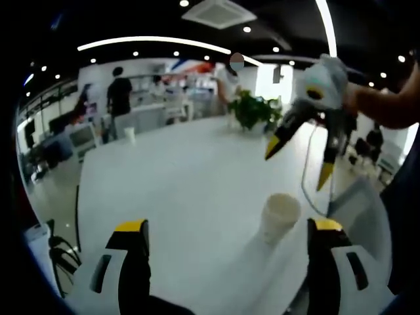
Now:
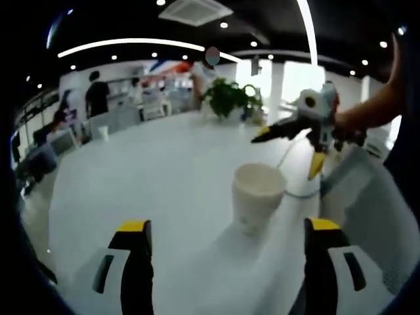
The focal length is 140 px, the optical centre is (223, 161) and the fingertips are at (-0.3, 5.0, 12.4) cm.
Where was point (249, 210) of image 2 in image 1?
[270, 226]
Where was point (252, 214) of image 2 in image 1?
[273, 229]
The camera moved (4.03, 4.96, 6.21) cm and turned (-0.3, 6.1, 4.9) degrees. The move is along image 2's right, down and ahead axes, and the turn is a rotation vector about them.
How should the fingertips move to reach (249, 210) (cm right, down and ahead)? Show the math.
Same point in image 1: (270, 226)
Lens distortion: too large to triangulate
Depth by eye ≈ 16.6 cm
Right of the camera ≈ 3.1 cm
Down from the camera ≈ 6.0 cm
From the fingertips = (right, down, depth) - fingertips = (3.1, 6.0, 16.6) - (-0.3, 5.0, 12.4) = (3.4, 1.0, 4.2) cm
Between the fingers? no
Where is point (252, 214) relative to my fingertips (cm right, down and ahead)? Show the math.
Same point in image 1: (273, 229)
Lens distortion: too large to triangulate
Depth by eye ≈ 16.9 cm
Right of the camera ≈ 3.7 cm
Down from the camera ≈ 6.8 cm
From the fingertips = (right, down, depth) - fingertips = (3.7, 6.8, 16.9) - (-0.3, 5.0, 12.4) = (4.0, 1.8, 4.5) cm
Between the fingers? no
